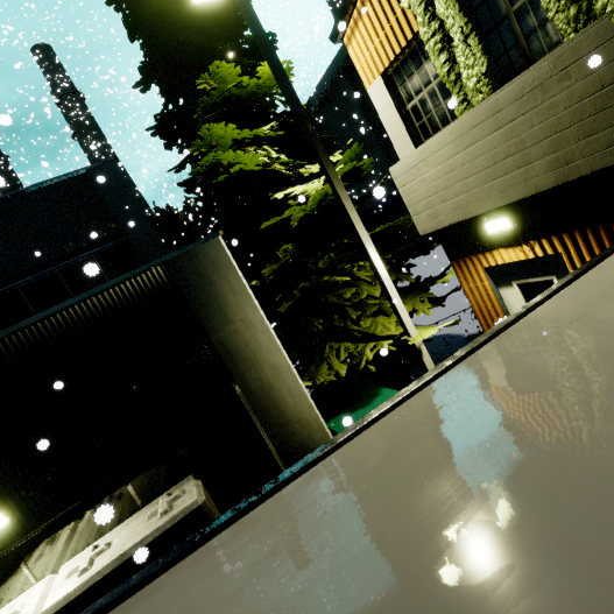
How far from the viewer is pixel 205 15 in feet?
29.0

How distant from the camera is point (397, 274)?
345 inches

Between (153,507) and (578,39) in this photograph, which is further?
(153,507)

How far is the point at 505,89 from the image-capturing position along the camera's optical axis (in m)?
4.82

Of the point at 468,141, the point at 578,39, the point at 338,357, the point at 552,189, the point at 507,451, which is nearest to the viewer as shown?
the point at 507,451

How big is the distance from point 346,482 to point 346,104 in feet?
111

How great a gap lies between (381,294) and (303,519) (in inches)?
371

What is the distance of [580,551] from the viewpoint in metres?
0.67

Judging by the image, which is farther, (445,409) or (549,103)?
(549,103)

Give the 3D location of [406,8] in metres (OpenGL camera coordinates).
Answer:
(1.53, 4.58, -5.57)

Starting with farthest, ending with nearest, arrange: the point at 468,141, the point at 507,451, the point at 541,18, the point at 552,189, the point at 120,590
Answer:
the point at 468,141, the point at 552,189, the point at 541,18, the point at 120,590, the point at 507,451

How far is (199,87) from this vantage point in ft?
28.2

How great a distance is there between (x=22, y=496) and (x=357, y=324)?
6413mm

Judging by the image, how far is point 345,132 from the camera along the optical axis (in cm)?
3209

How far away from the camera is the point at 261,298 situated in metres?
8.92

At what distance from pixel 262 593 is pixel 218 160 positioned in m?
8.07

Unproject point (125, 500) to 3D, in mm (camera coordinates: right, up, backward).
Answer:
(-2694, -2870, -5696)

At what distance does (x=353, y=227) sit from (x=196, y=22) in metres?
6.51

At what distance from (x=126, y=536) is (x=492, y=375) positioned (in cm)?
529

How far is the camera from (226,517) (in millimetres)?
1269

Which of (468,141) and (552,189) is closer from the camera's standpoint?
(552,189)

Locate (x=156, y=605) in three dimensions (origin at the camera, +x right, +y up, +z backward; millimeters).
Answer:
(-412, -820, -1060)

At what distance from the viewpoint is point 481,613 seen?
25.8 inches
